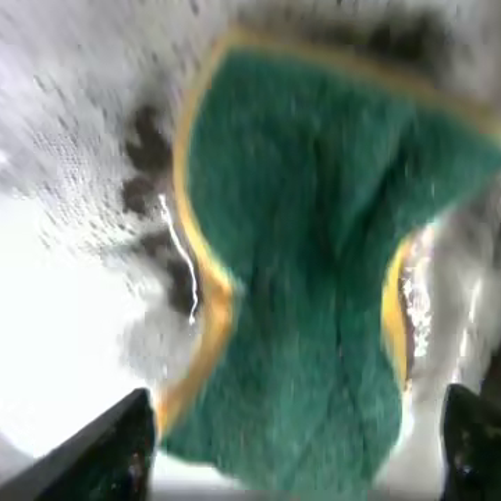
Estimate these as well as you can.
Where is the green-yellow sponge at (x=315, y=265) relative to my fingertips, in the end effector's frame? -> Right: 0.4 cm, then up: 2.2 cm, then forward: 2.4 cm
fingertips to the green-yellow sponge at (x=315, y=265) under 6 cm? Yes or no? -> Yes
